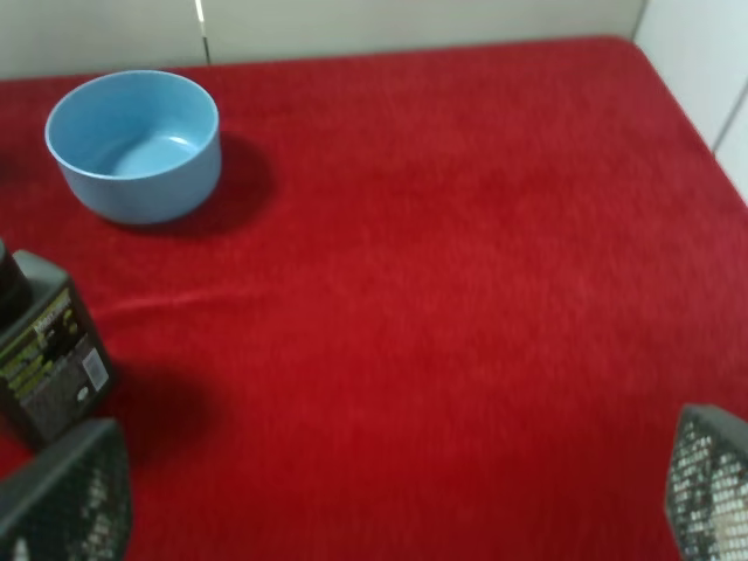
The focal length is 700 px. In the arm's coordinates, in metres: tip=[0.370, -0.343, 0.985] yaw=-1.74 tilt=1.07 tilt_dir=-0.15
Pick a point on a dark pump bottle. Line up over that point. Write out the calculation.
Dark pump bottle: pixel (55, 365)
Spot straight below the gripper: below the picture
Error right in the picture ~ -0.170 m
Error up in the picture ~ 0.142 m
Picture right, in the arm's axes = (cos(yaw), sin(yaw)) = (cos(-1.74), sin(-1.74)) = (-0.168, -0.986)
Picture up, in the arm's axes = (-sin(yaw), cos(yaw)) = (0.986, -0.168)
Move = error right * picture right + error up * picture up = -0.170 * (-0.168, -0.986) + 0.142 * (0.986, -0.168) = (0.169, 0.144) m
New position = tip + move = (0.370, -0.343) + (0.169, 0.144) = (0.539, -0.199) m
Distance to move = sqrt(0.169**2 + 0.144**2) = 0.222 m
Already lined up (within 0.02 m)? 0.222 >= 0.02, so no
